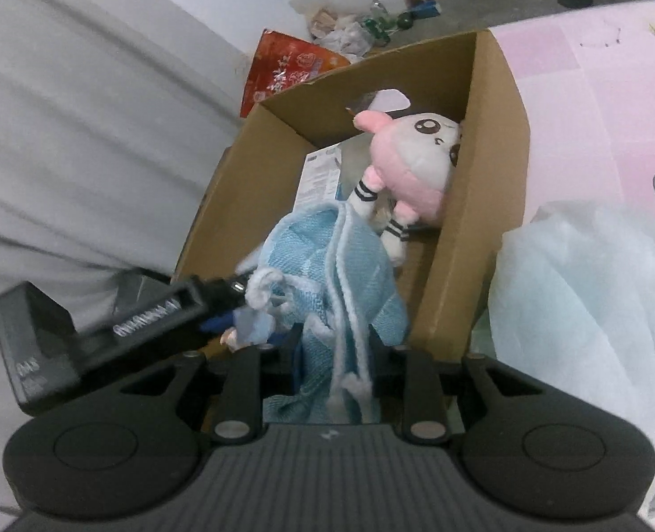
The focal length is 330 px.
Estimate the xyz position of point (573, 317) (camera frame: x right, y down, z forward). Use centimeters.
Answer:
(11.0, 2.3, 11.9)

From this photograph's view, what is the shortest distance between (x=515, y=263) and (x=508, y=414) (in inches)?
4.62

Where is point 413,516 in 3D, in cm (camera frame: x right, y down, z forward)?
(1.3, 3.8, 3.9)

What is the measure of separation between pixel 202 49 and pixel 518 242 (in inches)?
60.74

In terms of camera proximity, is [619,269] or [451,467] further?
[619,269]

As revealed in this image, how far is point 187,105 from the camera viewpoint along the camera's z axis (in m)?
1.36

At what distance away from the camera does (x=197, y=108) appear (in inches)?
55.20

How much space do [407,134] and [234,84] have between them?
4.746ft

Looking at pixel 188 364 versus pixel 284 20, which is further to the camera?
pixel 284 20

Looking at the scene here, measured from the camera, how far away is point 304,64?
4.126ft

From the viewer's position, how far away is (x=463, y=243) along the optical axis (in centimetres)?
16.7

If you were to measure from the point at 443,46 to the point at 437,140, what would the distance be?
101mm

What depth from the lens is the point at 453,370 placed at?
3.44 inches

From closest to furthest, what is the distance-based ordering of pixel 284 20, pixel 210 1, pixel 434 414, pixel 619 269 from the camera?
1. pixel 434 414
2. pixel 619 269
3. pixel 210 1
4. pixel 284 20

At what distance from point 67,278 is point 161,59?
3.505ft

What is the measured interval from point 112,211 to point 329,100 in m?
1.19

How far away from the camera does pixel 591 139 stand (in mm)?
231

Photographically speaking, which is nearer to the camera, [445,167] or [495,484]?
[495,484]

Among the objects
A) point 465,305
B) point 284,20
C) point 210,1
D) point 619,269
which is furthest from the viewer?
point 284,20

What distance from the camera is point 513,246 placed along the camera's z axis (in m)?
0.16

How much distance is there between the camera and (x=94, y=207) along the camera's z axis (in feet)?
3.63

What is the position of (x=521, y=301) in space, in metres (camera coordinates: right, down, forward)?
(0.095, 0.018, 0.143)

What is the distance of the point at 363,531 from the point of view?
36mm
